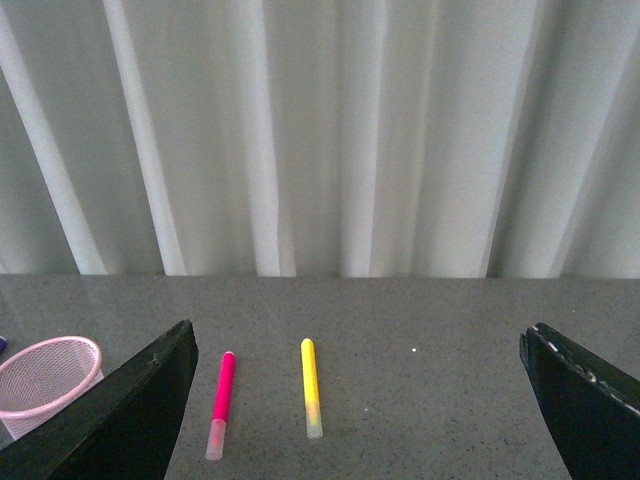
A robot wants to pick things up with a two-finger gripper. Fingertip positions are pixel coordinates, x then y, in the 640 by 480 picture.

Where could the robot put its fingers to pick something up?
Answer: [[294, 380], [325, 377]]

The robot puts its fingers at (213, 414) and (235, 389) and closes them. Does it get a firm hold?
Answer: No

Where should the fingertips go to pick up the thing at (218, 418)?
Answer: [[208, 400], [241, 398]]

